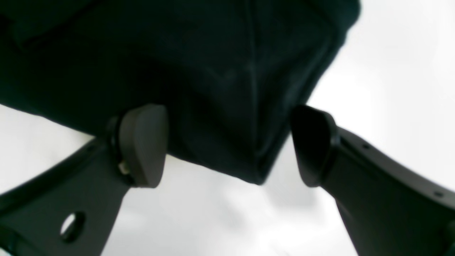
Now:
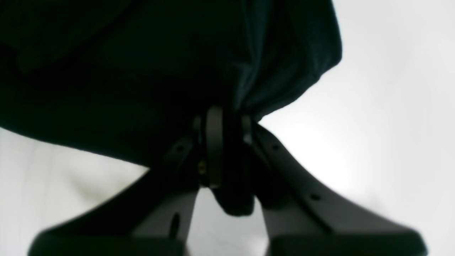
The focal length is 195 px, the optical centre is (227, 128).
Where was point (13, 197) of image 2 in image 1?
[25, 173]
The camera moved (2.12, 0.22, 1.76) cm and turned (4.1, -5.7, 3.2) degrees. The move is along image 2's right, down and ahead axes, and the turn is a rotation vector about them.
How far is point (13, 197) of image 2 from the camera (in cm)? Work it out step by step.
In image 1: (25, 173)
Lens distortion: too large to triangulate
Estimated depth ~ 14.4 cm
